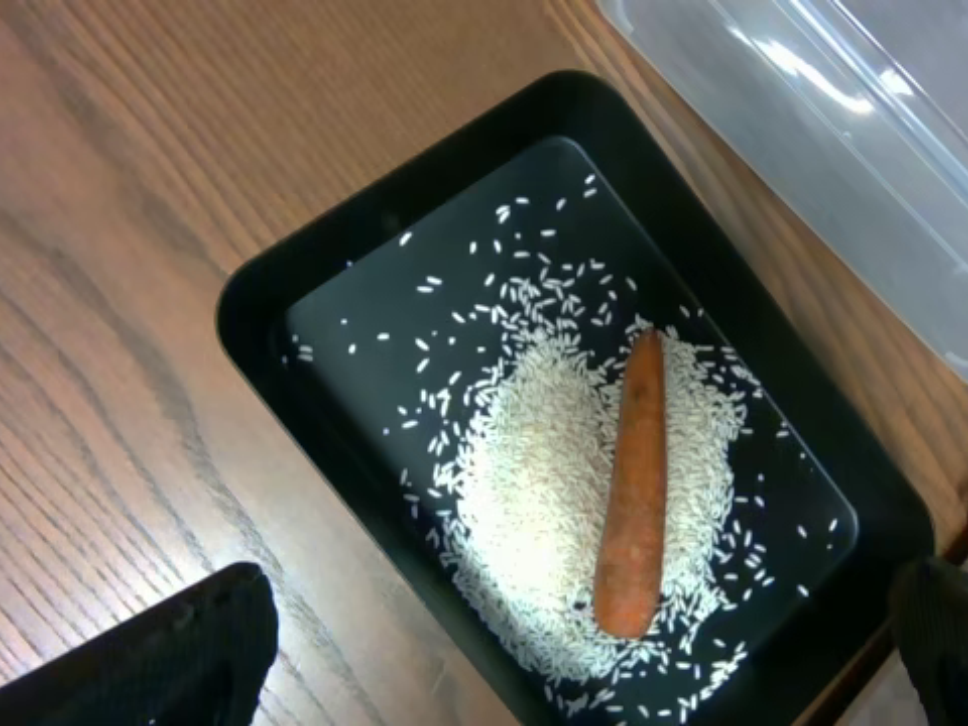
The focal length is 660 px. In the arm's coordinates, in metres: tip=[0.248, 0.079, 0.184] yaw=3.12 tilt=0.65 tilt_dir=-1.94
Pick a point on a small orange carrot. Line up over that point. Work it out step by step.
Small orange carrot: pixel (630, 485)
Where the gripper would land: (463, 505)
Gap right in the picture ≈ 0.066 m
Gap up in the picture ≈ 0.010 m
Picture right, in the arm's axes = (cos(yaw), sin(yaw)) = (cos(3.12), sin(3.12)) = (-1.000, 0.022)
Picture up, in the arm's axes = (-sin(yaw), cos(yaw)) = (-0.022, -1.000)
Move = gap right × picture right + gap up × picture up = 0.066 × (-1.000, 0.022) + 0.010 × (-0.022, -1.000) = (-0.066, -0.009) m
Goal = tip + move = (0.248, 0.079) + (-0.066, -0.009) = (0.182, 0.070) m
Length of the move = √((-0.066)² + (-0.009)²) = 0.067 m
Lined up before moving (within 0.02 m)? 0.067 ≥ 0.02, so no
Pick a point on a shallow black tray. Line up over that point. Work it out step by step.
Shallow black tray: pixel (263, 303)
Where the gripper would land: (463, 505)
Gap right in the picture ≈ -0.083 m
Gap up in the picture ≈ 0.079 m
Picture right, in the arm's axes = (cos(yaw), sin(yaw)) = (cos(3.12), sin(3.12)) = (-1.000, 0.022)
Picture up, in the arm's axes = (-sin(yaw), cos(yaw)) = (-0.022, -1.000)
Move = gap right × picture right + gap up × picture up = -0.083 × (-1.000, 0.022) + 0.079 × (-0.022, -1.000) = (0.081, -0.081) m
Goal = tip + move = (0.248, 0.079) + (0.081, -0.081) = (0.329, -0.002) m
Length of the move = √(0.081² + (-0.081)²) = 0.115 m
Lined up before moving (within 0.02 m)? 0.115 ≥ 0.02, so no
